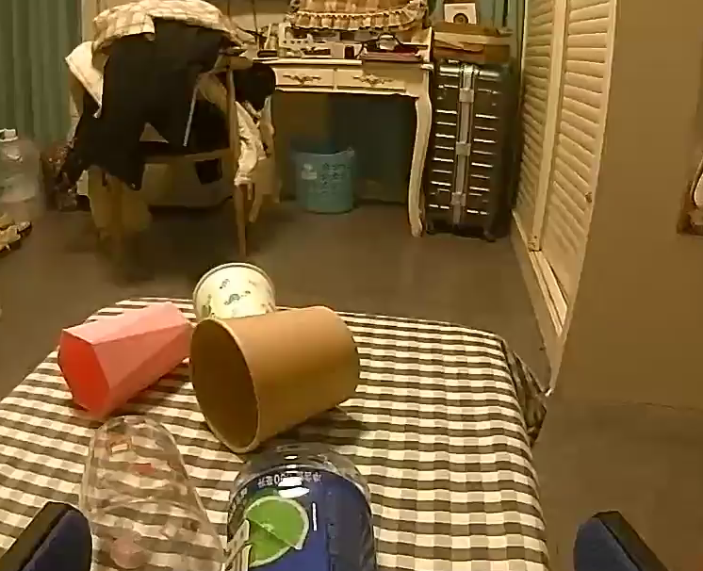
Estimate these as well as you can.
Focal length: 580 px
Operator: Which is closer: the point at (158, 160), the point at (586, 413)? Use a full sentence.
Robot: Between the point at (158, 160) and the point at (586, 413), the lens is nearest to the point at (586, 413).
Operator: depth check: the point at (105, 520) beyond the point at (191, 409)?
Robot: Nope.
Operator: Which is at a greater distance from the camera, the point at (311, 105) or the point at (250, 44)? Use a full sentence.
Robot: Comparing the point at (250, 44) and the point at (311, 105), the more distant object is the point at (311, 105).
Operator: I'd like to know the distance between the point at (105, 520) and the point at (158, 160). Give it in meters. A rough figure will do. Use a full sentence.
Robot: In the real scene, the point at (105, 520) and the point at (158, 160) are separated by 1.7 m, point to point.
Operator: How far does the point at (502, 439) lie from the point of view of this shot? Give it in meters. A rough figure will do. Use a full sentence.
Robot: In camera coordinates, the point at (502, 439) has a depth of 0.4 m.
Operator: Give me the direct distance from the point at (191, 409) to the point at (586, 413). Give it in meters. A rough figure will do. Use a full sentence.
Robot: Taking depth into account, the point at (191, 409) and the point at (586, 413) are 1.1 m apart.
